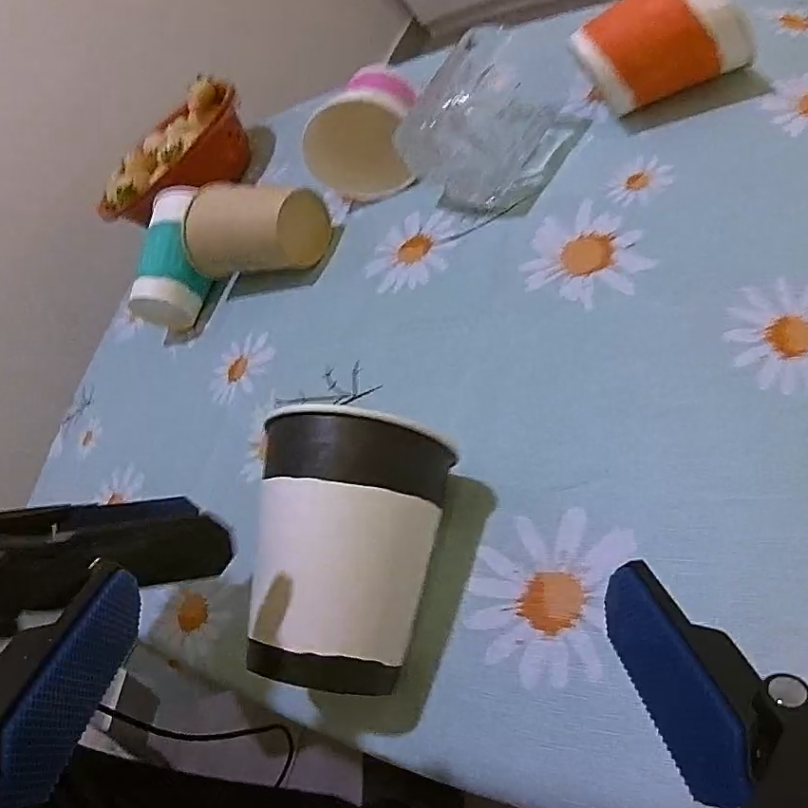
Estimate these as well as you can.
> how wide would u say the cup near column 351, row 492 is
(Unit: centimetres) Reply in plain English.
5.8 cm or so.
